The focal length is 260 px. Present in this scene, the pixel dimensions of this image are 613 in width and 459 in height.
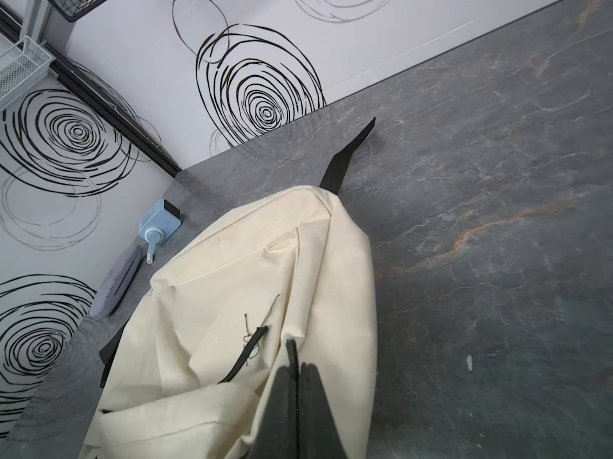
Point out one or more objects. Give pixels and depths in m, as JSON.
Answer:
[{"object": "purple pencil case", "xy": [117, 281], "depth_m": 0.526}, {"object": "light blue pencil sharpener", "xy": [161, 222], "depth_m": 0.550}]

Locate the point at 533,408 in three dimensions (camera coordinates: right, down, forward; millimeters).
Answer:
(127, 94, 152)

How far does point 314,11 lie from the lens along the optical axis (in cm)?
42.6

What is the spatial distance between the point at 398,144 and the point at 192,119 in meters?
0.584

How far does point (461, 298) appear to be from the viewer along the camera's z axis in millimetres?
200

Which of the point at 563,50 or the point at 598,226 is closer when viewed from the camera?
the point at 598,226

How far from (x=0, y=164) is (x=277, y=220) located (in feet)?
2.392

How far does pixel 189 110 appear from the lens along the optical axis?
2.213 feet

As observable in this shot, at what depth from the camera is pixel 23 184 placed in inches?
22.93

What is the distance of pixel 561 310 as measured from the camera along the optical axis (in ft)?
0.551

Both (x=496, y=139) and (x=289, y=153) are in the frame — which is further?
(x=289, y=153)

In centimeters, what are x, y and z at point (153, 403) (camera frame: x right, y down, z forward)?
(-10.0, 10.6, 16.7)

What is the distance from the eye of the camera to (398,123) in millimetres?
350

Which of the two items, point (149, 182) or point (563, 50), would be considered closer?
point (563, 50)

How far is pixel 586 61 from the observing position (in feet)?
0.825

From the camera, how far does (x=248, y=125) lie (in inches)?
25.55

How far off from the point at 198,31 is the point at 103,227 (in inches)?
21.05

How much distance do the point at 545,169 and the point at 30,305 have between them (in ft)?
3.035
